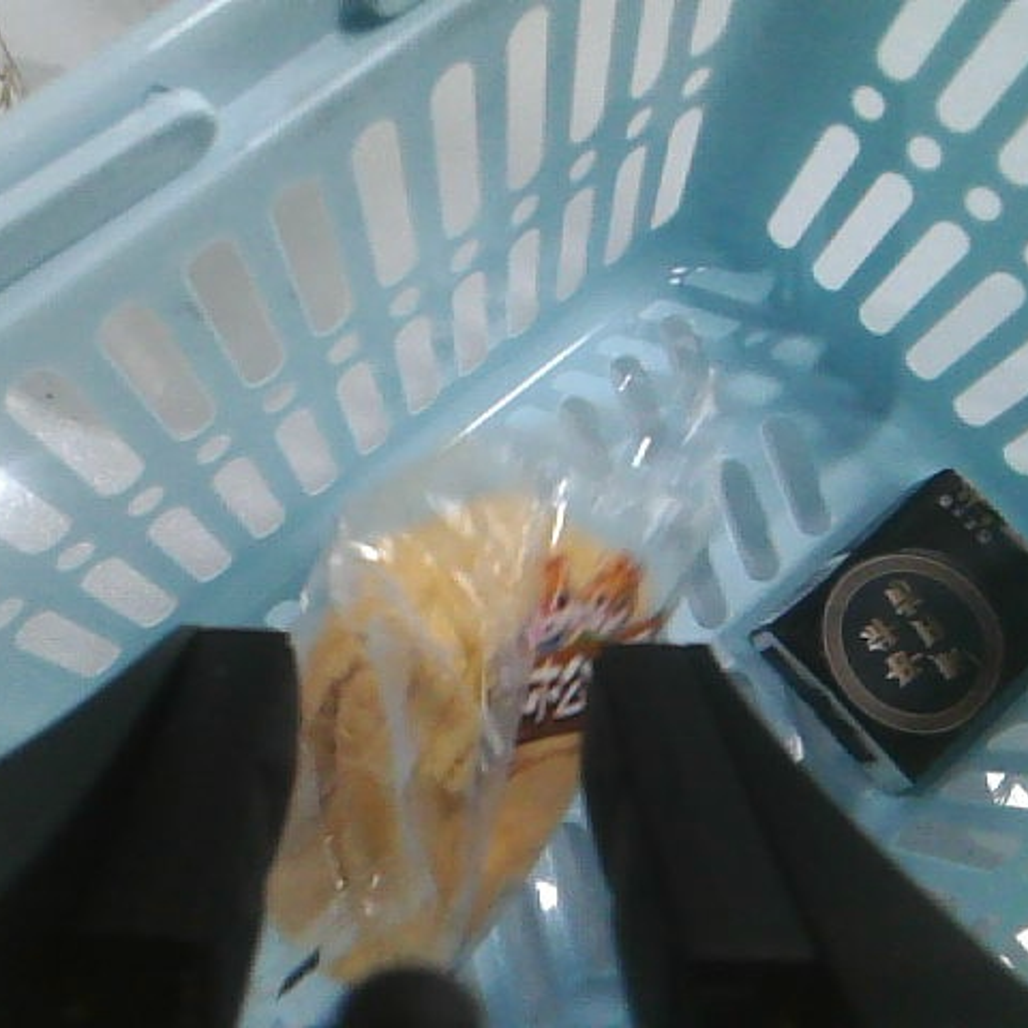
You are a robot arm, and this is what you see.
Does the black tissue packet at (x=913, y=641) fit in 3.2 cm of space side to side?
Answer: Nope.
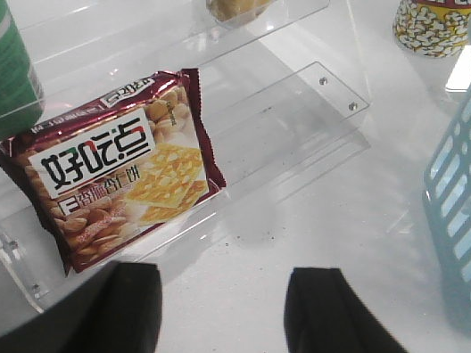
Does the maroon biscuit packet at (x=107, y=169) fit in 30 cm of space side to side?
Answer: Yep.
